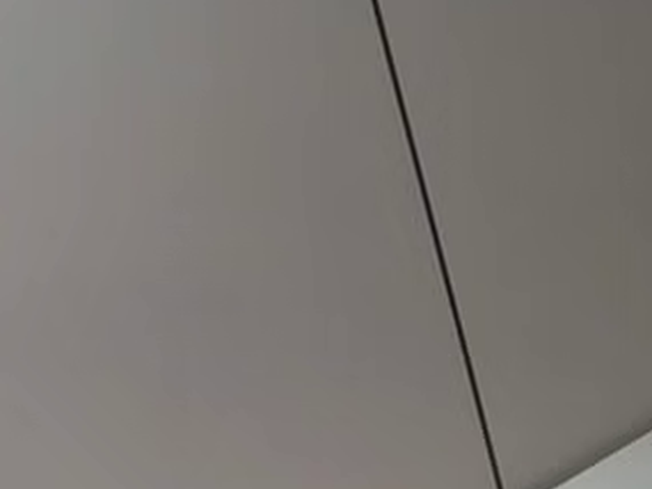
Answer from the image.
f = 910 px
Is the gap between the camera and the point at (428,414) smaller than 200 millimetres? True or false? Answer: false
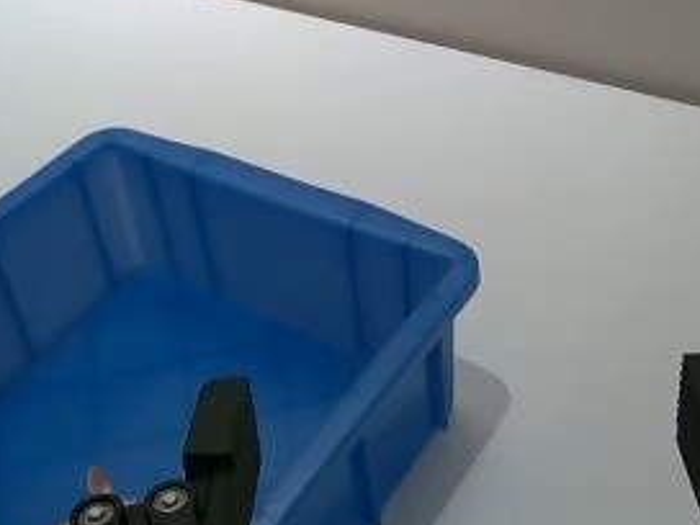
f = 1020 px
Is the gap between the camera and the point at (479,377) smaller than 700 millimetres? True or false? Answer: true
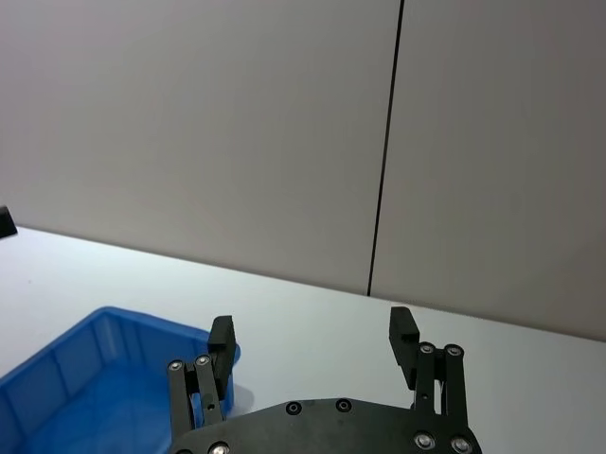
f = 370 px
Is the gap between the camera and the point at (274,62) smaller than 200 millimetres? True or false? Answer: false
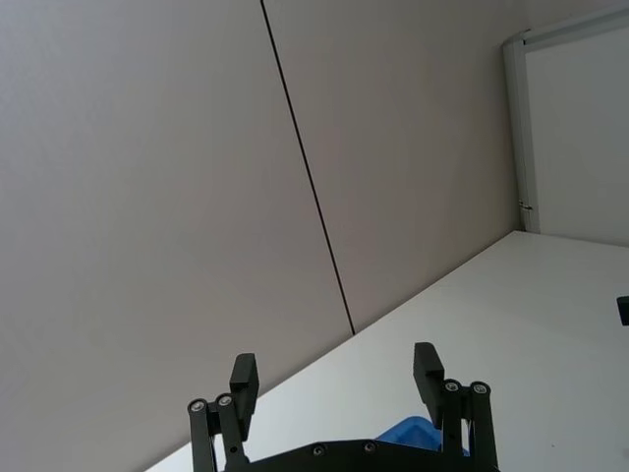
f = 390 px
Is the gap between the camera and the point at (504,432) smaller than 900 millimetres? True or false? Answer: true
